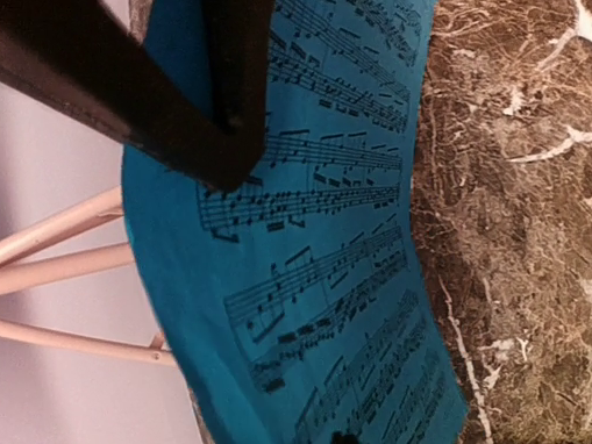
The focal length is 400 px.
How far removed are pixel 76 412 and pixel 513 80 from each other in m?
0.68

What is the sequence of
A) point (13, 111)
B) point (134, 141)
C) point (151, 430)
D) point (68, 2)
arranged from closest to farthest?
1. point (68, 2)
2. point (134, 141)
3. point (13, 111)
4. point (151, 430)

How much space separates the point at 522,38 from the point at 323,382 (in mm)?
229

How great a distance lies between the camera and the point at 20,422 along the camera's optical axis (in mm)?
441

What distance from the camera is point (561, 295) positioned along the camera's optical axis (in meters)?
0.21

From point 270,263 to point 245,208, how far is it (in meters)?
0.02

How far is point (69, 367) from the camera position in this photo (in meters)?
0.51

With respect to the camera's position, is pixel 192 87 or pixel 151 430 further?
pixel 151 430

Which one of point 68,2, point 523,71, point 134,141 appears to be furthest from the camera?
point 523,71

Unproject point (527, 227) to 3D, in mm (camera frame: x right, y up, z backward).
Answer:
(146, -2, -224)

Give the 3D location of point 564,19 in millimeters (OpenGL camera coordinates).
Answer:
(162, 123, -181)

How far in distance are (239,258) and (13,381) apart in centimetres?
57.3

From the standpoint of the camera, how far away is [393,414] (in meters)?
0.14

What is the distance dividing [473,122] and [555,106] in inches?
2.24

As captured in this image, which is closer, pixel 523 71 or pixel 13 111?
pixel 523 71

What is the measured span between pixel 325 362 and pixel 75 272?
0.783 ft

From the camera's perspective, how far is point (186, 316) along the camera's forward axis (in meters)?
0.08

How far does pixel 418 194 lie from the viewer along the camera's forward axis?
0.28 metres

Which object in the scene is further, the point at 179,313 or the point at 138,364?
the point at 138,364

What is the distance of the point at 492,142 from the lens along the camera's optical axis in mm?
232

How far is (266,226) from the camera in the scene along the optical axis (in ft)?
0.35

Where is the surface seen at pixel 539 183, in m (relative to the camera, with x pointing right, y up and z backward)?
(0.150, 0.025, -0.214)

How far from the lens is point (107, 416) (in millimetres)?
538
